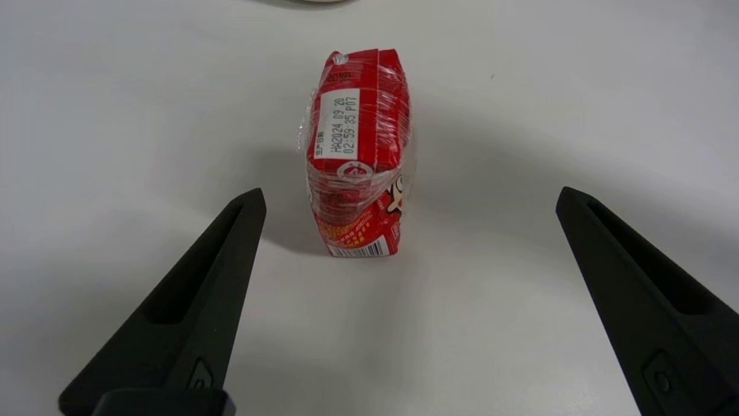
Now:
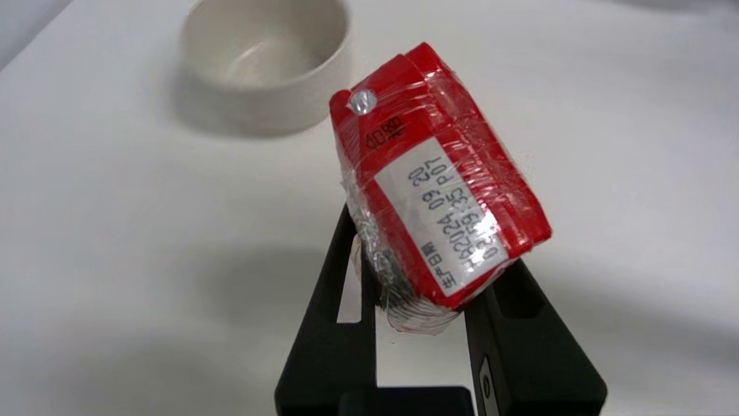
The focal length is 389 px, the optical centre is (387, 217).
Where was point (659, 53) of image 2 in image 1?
out of view
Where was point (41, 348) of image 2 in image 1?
[43, 165]
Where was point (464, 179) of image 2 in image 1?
moved
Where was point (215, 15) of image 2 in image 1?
out of view
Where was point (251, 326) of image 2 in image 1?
[278, 175]
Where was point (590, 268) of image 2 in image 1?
[643, 171]
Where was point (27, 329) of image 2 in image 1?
[29, 144]
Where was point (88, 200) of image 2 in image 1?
[107, 29]
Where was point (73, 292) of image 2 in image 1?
[82, 116]
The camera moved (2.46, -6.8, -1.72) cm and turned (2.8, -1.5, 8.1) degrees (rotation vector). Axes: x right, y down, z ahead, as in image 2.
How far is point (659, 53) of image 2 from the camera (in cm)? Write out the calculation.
Match in image 1: out of view, so can't triangulate
Depth: about 31.8 cm
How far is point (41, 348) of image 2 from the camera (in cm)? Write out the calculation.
Match in image 1: (43, 165)
Lens distortion: small
With the camera's turn undone = (43, 165) rotated by (-2.8, 1.5, -8.1) degrees = (59, 232)
Parallax in y = 232 - 348 = -116 px
Pixels from centre = 232 - 217 = 15 px
Depth = (focal length * move down - pixels from centre * move ahead) / parallax = (389 * (-6.8) - 15 * (-1.72)) / (-116) = (-2645.2 - (-25.8)) / (-116) = -2619.4 / (-116) = 22.6 cm
